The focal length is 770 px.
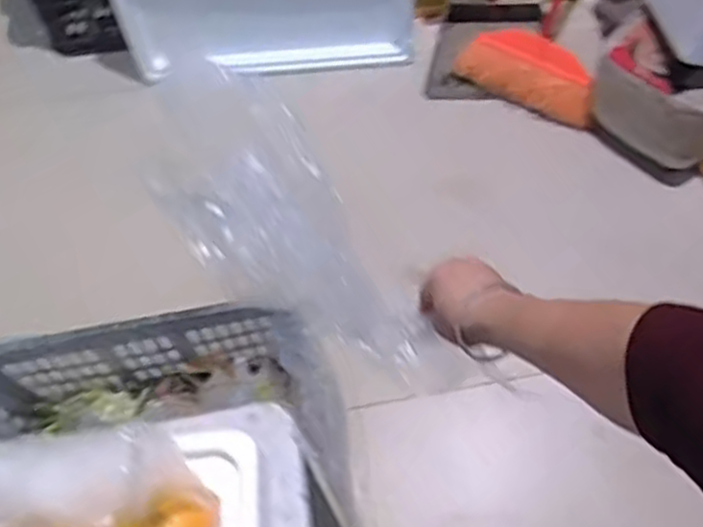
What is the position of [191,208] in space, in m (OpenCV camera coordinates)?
(-0.125, -0.044, 0.631)

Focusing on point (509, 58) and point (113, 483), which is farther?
point (509, 58)

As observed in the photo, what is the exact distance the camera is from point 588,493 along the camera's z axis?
4.196 ft

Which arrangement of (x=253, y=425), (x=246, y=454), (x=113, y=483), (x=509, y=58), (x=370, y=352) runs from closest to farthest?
(x=113, y=483), (x=246, y=454), (x=253, y=425), (x=370, y=352), (x=509, y=58)

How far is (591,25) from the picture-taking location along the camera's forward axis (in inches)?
67.31

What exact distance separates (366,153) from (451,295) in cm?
108.6

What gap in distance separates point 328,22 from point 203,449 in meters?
1.287

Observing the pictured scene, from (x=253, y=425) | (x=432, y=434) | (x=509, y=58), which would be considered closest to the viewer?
(x=253, y=425)

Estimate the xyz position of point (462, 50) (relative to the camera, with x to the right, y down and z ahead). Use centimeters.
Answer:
(23.6, -45.3, 159.3)

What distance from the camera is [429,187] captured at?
5.562 feet

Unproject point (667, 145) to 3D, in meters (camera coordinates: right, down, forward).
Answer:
(0.638, -0.238, 1.476)

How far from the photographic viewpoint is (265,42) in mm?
1653

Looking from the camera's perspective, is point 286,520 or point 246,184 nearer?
point 286,520

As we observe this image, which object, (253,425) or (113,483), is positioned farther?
(253,425)

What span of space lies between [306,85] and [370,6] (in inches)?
8.32

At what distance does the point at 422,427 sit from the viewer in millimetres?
1349

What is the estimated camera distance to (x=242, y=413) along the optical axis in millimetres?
558

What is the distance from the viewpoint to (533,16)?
1.656 m

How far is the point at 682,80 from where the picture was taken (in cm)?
137.1

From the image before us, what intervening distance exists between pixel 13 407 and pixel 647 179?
1.259 m

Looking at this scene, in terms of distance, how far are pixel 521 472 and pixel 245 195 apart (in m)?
0.846

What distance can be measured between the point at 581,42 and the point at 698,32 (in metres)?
0.420

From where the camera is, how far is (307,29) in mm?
1639
